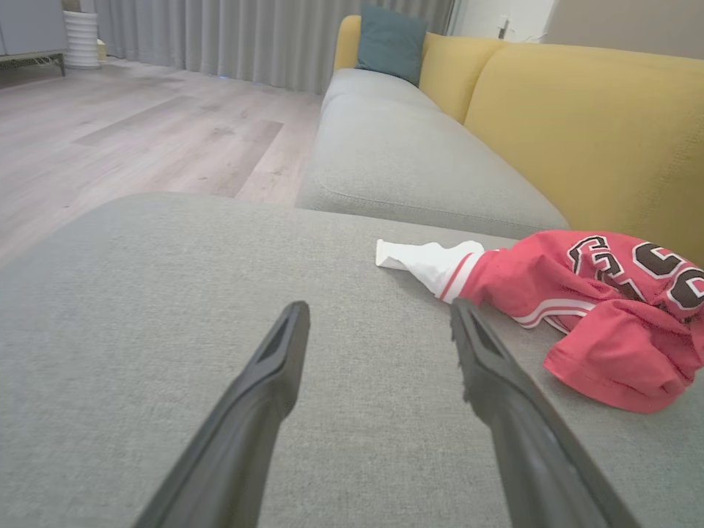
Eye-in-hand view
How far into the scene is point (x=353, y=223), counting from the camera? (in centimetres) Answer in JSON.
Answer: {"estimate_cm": 45.7}
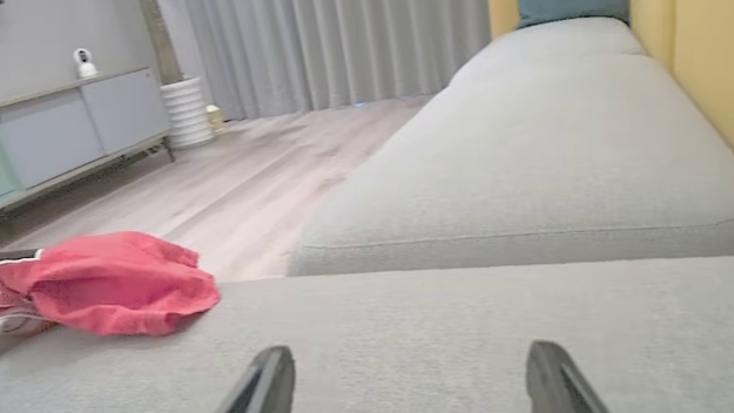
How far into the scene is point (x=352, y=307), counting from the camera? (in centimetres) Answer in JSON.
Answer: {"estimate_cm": 42.5}
